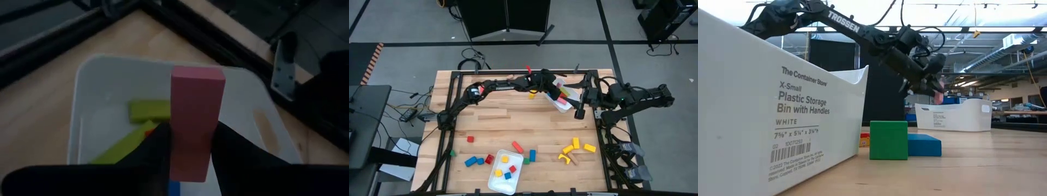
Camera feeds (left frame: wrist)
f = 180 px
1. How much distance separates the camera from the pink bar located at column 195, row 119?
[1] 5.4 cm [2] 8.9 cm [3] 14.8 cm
2
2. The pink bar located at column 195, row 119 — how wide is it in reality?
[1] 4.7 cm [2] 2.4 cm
2
